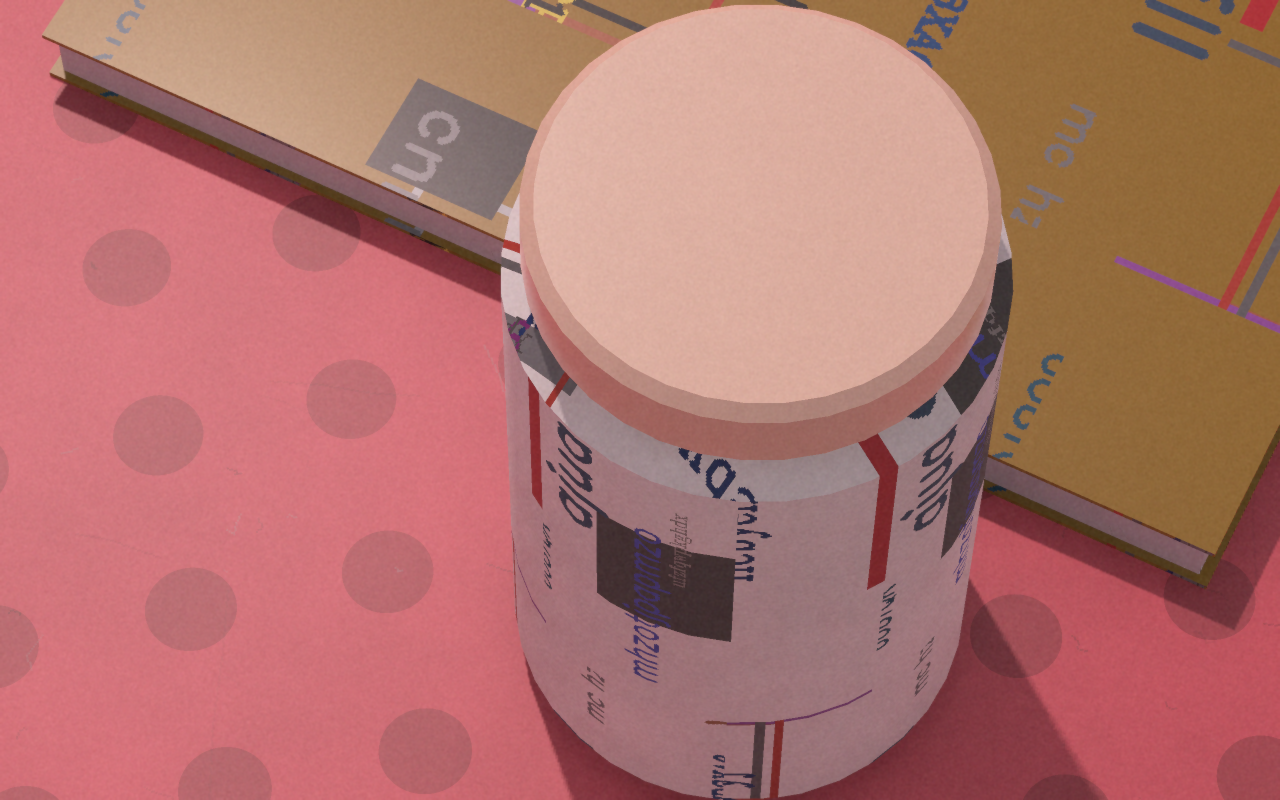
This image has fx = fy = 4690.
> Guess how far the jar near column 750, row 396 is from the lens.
63.1 cm.
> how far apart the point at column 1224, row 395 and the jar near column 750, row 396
15.7 cm or so.
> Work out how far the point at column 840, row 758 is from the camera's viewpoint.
That's 73.3 cm.
